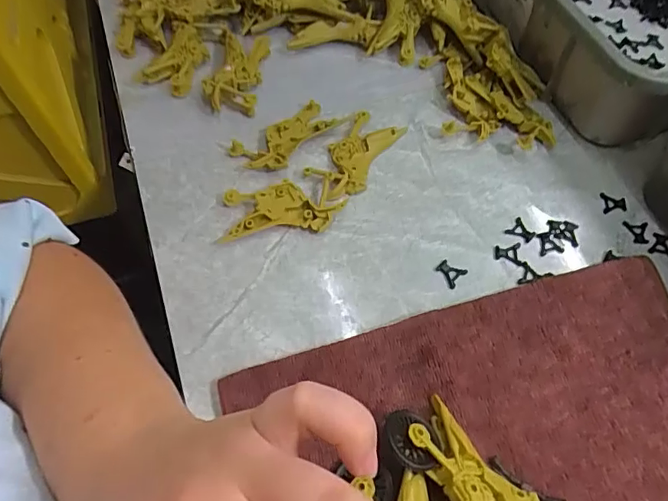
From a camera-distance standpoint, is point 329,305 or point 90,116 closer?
point 329,305

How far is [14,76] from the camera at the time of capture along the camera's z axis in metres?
0.402

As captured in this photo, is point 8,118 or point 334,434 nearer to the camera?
point 334,434

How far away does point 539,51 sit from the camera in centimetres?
48.2

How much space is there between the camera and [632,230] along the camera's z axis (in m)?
0.427

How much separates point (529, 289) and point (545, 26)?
0.248 meters

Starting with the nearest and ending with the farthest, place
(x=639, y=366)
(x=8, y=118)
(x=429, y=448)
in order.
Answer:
1. (x=429, y=448)
2. (x=639, y=366)
3. (x=8, y=118)

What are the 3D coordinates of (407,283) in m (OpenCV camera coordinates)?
(0.058, 0.026, 0.404)

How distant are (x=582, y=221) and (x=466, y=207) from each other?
0.325 ft

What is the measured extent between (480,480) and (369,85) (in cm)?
37.8

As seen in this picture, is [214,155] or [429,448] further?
[214,155]

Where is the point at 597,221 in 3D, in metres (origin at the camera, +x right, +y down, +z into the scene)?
(0.226, -0.025, 0.430)

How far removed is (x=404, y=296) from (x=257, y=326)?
114 mm

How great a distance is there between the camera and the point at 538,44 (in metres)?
0.480

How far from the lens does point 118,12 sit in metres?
0.584

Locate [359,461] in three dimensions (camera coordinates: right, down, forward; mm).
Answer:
(8, 64, 158)

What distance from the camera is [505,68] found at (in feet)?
1.549

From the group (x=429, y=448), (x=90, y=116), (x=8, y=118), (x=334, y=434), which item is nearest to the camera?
(x=334, y=434)

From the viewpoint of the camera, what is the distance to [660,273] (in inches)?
15.61

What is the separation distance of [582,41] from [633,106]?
0.225 feet

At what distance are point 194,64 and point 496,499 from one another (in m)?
0.472

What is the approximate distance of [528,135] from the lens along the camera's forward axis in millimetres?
457

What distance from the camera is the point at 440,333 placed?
37.3 cm
